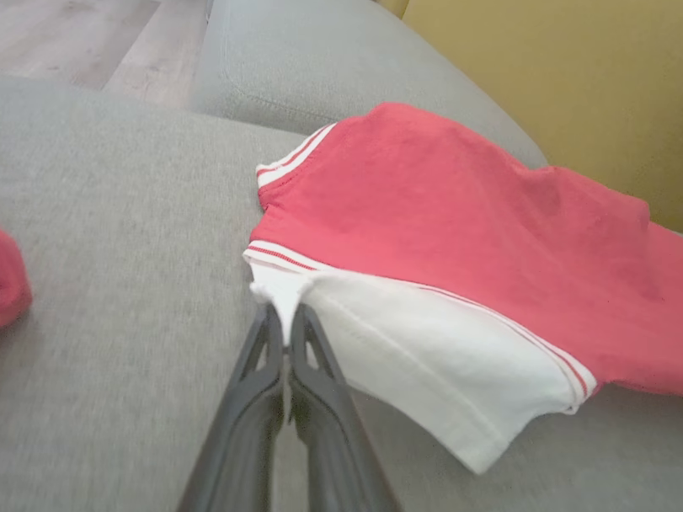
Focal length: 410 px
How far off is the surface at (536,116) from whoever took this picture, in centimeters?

about 82.1 centimeters

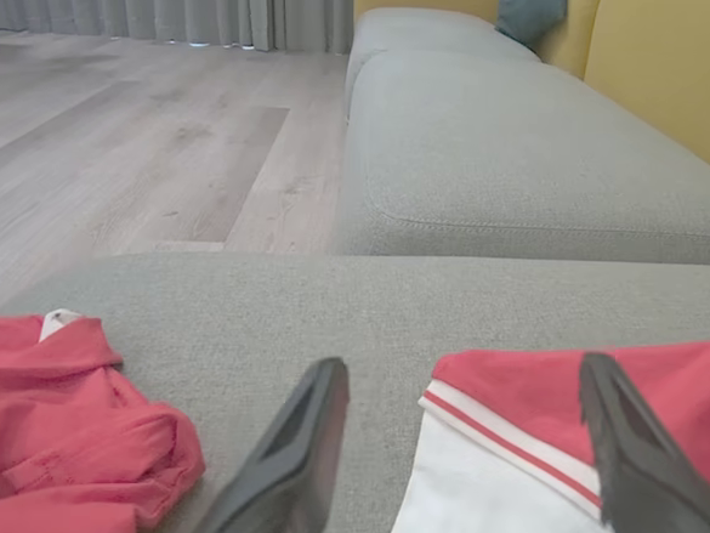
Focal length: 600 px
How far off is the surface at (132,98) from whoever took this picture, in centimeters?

about 249.6 centimeters

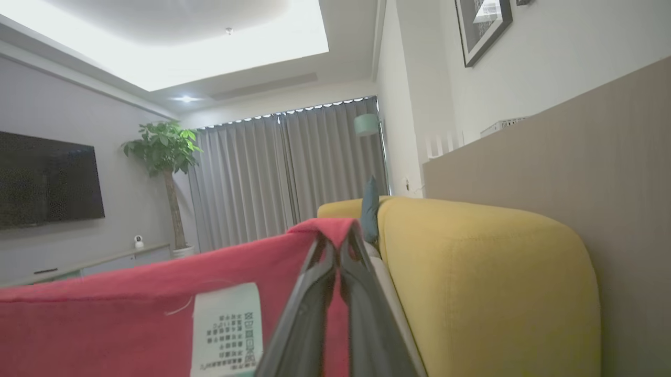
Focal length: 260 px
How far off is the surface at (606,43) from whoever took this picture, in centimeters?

about 63.9 centimeters

